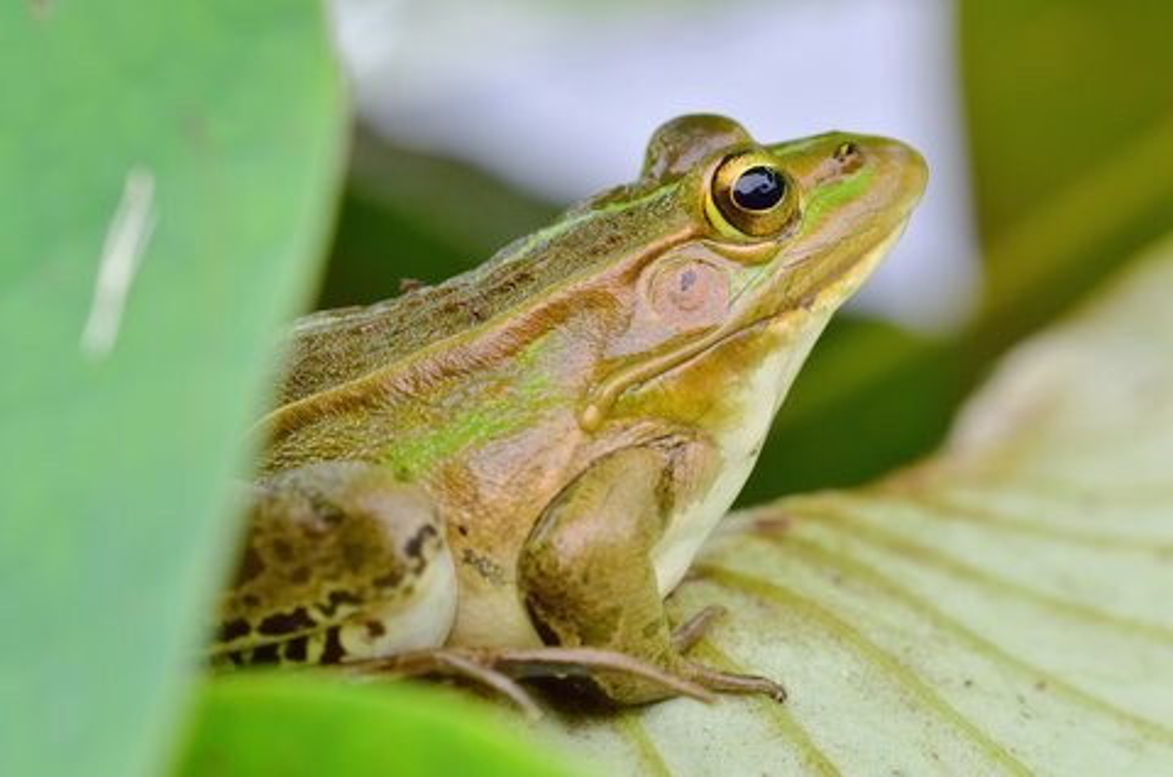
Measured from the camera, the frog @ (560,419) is 21 cm away.
